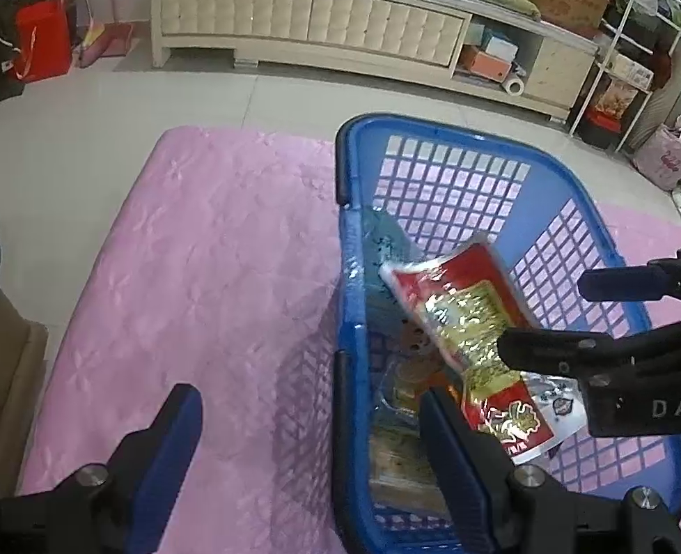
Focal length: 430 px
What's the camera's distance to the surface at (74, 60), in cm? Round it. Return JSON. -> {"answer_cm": 131}
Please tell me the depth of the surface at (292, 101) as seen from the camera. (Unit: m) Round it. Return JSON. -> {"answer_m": 1.28}
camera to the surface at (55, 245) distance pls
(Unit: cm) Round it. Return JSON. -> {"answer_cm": 80}
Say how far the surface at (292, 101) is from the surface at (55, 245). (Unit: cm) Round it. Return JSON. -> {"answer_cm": 84}
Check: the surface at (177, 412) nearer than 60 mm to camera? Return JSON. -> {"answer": false}
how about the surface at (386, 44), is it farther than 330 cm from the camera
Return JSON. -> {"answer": false}
